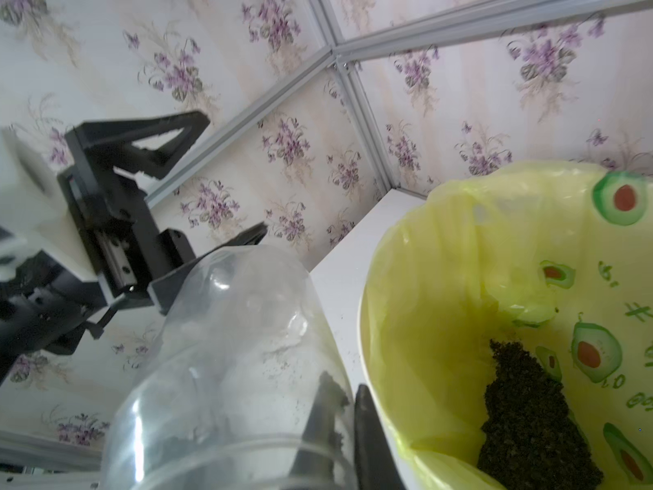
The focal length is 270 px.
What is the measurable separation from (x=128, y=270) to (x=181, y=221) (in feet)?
1.58

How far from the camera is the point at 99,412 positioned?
27.09 inches

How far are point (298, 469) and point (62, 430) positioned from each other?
2.957 feet

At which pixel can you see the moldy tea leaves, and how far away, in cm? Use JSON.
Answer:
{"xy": [529, 407], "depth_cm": 33.9}

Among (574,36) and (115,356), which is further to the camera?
(115,356)

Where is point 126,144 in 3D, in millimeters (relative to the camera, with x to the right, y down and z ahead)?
(-144, -68, 208)

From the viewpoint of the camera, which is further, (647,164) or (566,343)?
(647,164)

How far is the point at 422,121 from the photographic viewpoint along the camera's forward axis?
2.002 feet

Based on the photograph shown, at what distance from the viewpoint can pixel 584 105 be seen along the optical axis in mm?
359

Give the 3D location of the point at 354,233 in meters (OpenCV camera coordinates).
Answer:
(0.086, -0.032, 0.798)

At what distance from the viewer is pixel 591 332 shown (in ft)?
0.91

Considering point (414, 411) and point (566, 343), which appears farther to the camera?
point (566, 343)

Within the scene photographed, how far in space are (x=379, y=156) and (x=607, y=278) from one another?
63.6 cm

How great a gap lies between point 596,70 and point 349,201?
1.919ft

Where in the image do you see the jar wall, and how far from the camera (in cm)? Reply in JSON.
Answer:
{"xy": [330, 393], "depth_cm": 8.3}

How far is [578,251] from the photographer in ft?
0.82

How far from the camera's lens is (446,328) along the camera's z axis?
0.35 m

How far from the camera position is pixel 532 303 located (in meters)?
0.32

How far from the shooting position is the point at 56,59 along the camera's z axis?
1.502 feet
